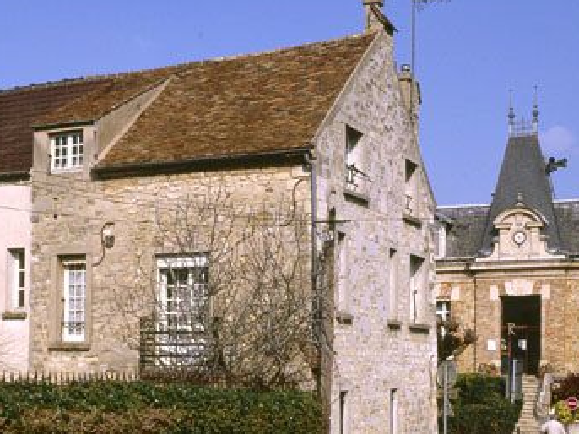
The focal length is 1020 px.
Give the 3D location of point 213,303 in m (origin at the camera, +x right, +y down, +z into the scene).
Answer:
(-1.45, 1.64, 19.54)

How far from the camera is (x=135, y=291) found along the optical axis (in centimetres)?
2071

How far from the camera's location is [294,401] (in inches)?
720

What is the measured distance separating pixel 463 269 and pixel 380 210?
31494 mm

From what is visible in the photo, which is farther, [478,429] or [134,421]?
[478,429]

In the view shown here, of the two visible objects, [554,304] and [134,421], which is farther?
[554,304]

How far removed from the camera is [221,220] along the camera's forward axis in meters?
20.2

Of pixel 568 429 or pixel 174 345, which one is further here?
pixel 568 429

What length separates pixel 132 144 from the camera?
71.8 feet

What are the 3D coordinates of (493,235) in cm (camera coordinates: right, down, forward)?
(1016, 99, 5371)

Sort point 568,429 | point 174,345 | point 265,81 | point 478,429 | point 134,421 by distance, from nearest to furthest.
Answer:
point 134,421 → point 174,345 → point 265,81 → point 478,429 → point 568,429

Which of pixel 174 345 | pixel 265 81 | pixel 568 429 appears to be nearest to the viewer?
pixel 174 345

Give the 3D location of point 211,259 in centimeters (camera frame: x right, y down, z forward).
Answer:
(-150, 81, 1982)

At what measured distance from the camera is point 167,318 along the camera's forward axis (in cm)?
1997

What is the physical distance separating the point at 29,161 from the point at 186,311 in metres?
5.81

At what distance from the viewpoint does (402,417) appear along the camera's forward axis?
24.3 m

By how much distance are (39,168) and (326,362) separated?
7689 millimetres

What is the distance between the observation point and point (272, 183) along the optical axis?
1995 centimetres

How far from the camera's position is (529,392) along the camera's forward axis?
48229 millimetres

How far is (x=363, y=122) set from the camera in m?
22.5

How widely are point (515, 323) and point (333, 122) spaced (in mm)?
36699

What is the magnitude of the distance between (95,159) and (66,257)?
2211 mm

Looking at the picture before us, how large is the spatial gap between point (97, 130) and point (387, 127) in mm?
6735
